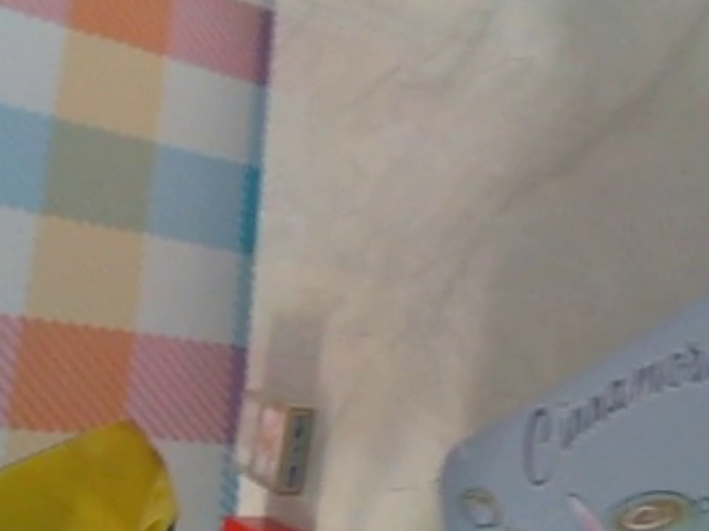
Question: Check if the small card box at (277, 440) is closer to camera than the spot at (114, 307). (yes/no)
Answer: yes

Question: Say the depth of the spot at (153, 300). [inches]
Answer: That's 29.1 in.

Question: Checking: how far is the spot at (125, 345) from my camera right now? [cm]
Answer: Looks like 71.8 cm.

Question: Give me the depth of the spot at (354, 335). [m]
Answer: 0.530 m, roughly.

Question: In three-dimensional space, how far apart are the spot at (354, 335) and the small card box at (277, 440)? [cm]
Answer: It's about 9.2 cm.

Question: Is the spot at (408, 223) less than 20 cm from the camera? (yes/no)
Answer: no

